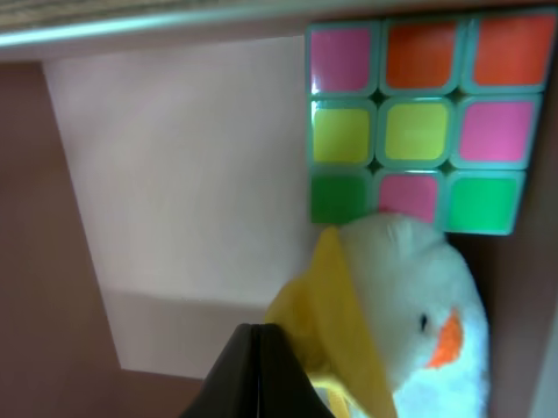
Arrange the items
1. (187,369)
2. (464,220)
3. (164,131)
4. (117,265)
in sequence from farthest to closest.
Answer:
1. (187,369)
2. (117,265)
3. (164,131)
4. (464,220)

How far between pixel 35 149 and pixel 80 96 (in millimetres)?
32

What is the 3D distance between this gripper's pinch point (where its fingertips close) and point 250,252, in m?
0.09

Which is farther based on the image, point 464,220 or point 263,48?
point 263,48

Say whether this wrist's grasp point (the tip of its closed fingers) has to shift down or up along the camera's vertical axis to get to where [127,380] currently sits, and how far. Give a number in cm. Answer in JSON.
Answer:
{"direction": "down", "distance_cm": 7.3}

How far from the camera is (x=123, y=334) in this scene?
22.4 centimetres

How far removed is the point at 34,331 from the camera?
164 mm

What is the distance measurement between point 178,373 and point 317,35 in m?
0.21

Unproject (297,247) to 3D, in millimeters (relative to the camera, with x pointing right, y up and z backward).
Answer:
(8, -19, -181)

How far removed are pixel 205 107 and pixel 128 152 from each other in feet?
0.15

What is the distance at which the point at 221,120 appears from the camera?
0.17 meters

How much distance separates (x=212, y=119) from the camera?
167 millimetres

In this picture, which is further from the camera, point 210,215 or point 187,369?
point 187,369

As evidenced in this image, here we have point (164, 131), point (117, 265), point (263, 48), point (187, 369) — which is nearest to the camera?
point (263, 48)

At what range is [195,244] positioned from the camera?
192 millimetres

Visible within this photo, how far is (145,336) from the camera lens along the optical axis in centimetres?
22.1

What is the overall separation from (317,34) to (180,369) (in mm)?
205

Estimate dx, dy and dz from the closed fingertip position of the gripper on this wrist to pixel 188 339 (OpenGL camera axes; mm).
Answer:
(-46, -42, -122)

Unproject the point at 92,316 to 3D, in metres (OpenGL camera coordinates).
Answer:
(-0.106, -0.061, -0.206)

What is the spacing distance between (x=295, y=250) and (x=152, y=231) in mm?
75

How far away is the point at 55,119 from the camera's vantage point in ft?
0.57

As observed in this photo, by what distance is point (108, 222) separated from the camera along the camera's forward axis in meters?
0.20

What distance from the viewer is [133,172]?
0.18 metres

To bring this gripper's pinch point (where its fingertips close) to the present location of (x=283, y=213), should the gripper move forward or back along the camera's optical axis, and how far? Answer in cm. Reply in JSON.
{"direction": "forward", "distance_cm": 8.2}

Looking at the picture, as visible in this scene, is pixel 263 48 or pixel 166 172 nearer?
pixel 263 48

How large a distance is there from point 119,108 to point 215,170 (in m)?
0.05

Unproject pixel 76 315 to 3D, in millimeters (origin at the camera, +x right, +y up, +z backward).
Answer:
(-108, -57, -192)
